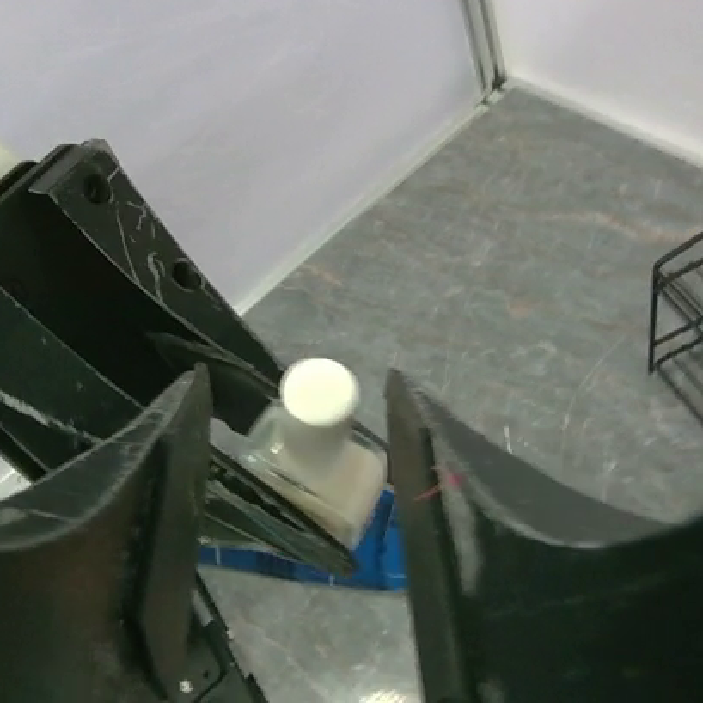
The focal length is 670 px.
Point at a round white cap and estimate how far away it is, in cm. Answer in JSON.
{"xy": [320, 392], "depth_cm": 14.1}
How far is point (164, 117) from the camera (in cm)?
75.2
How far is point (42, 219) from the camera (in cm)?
17.8
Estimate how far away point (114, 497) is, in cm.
9.9
